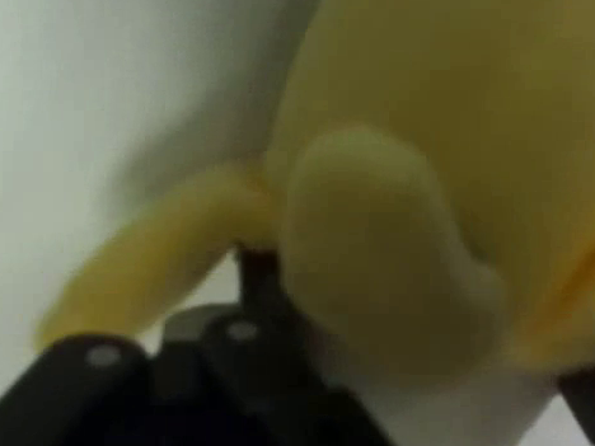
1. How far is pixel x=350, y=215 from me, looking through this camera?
Around 5.2 inches.
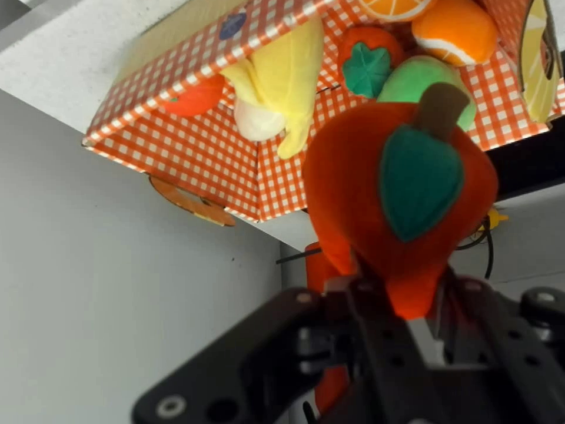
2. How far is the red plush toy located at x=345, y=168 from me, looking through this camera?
Around 5.8 inches.
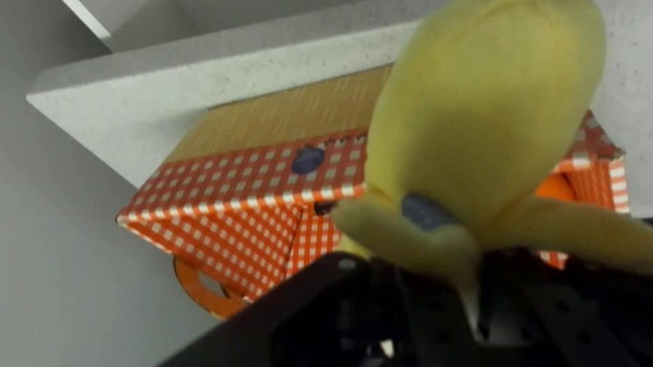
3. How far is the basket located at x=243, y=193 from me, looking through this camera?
Around 9.8 inches.
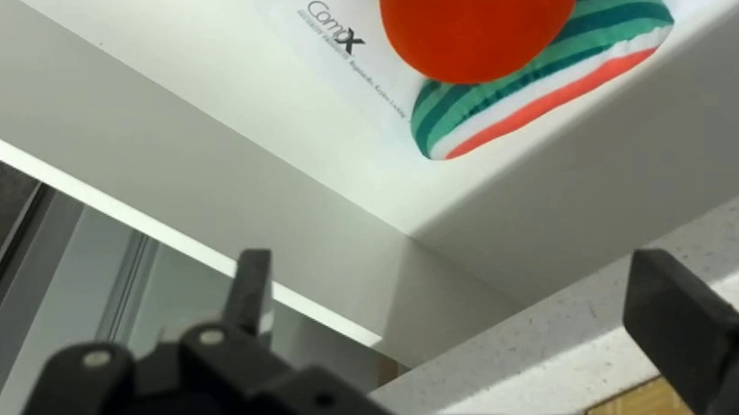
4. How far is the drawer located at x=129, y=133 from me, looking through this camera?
Around 13.6 inches.
